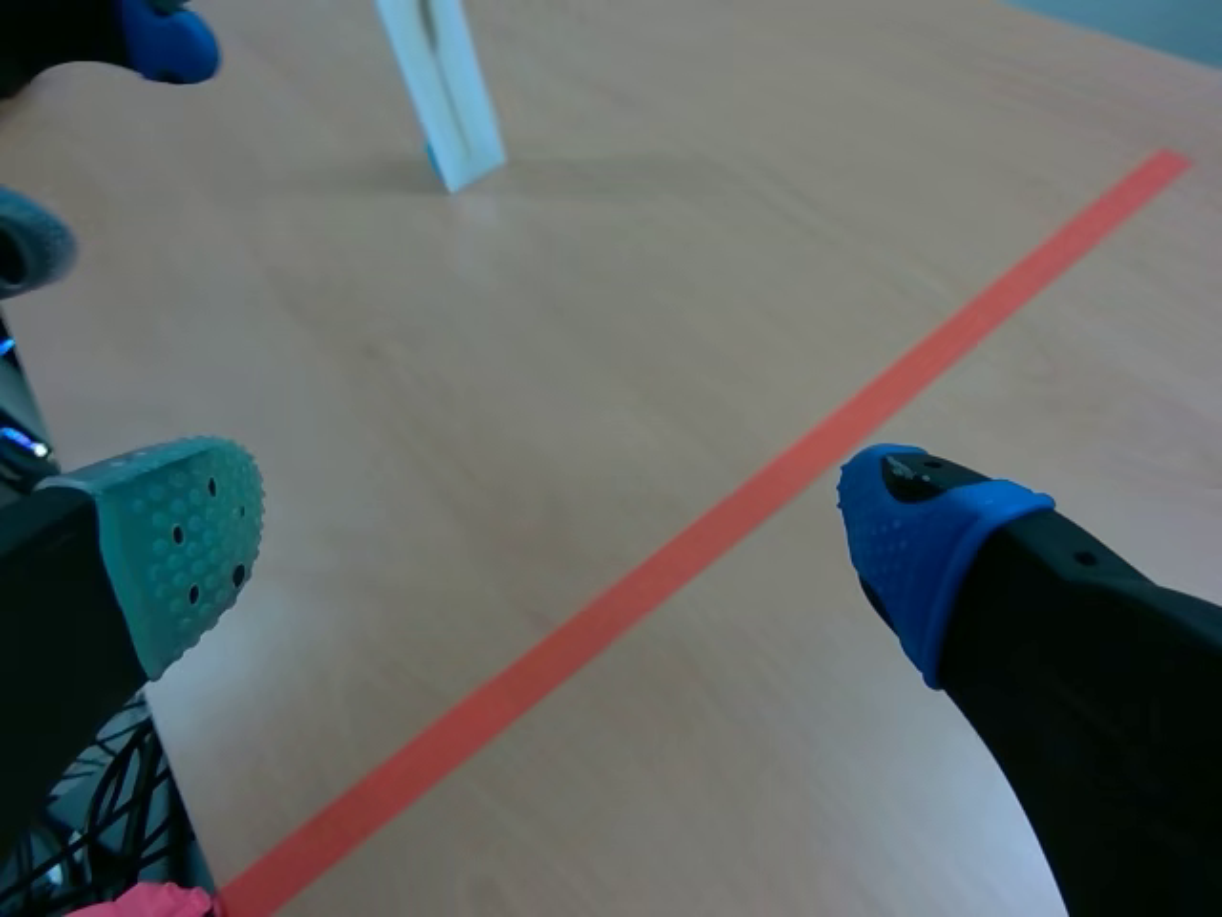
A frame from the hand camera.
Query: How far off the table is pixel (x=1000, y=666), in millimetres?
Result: It's 210 mm up.
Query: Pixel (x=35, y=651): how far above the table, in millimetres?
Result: Its height is 230 mm.
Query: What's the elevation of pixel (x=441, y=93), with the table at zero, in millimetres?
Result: It's 69 mm up.
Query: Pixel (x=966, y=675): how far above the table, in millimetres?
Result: It's 203 mm up.
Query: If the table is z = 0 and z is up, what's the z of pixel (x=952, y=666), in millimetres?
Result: Its height is 201 mm.
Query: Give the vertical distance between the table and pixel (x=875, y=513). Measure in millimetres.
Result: Its height is 205 mm.
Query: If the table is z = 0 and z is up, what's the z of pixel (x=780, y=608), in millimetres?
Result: It's 0 mm up.
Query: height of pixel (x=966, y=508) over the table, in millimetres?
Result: Its height is 218 mm.
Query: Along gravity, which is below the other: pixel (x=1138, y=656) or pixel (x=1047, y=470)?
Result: Pixel (x=1047, y=470) is lower.
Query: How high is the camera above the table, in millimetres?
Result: It's 298 mm up.
